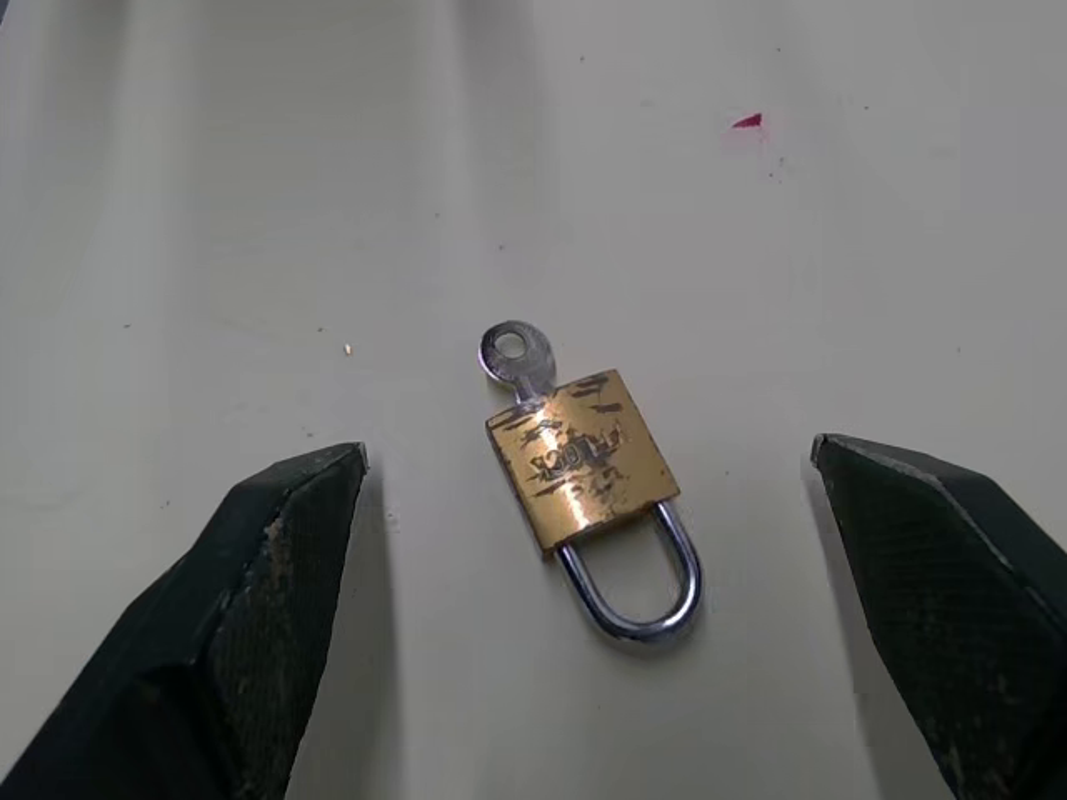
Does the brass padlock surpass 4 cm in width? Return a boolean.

False

